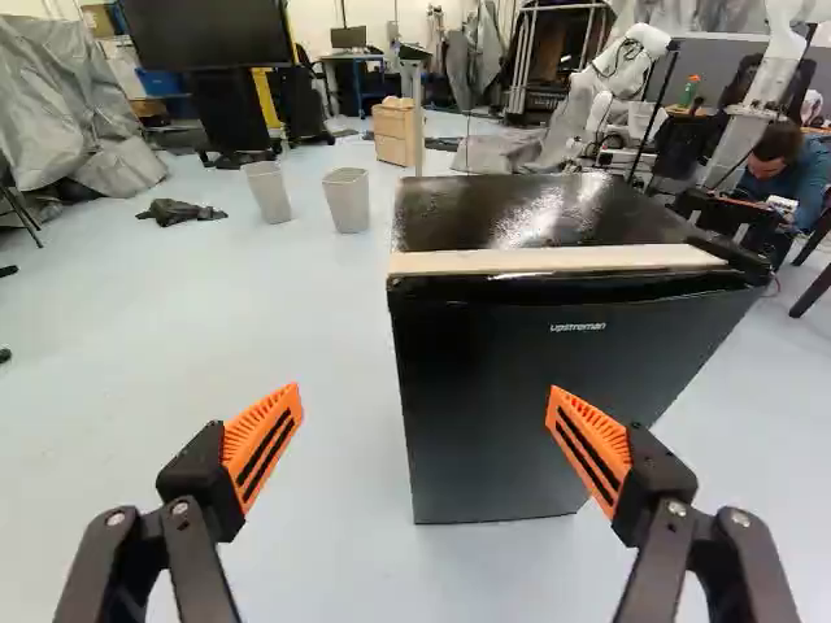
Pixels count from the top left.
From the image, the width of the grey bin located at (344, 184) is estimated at 0.27m.
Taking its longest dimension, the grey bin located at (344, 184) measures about 0.44m.
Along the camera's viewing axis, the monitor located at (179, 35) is 2.76m out.
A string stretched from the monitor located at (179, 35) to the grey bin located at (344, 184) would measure 2.63m.
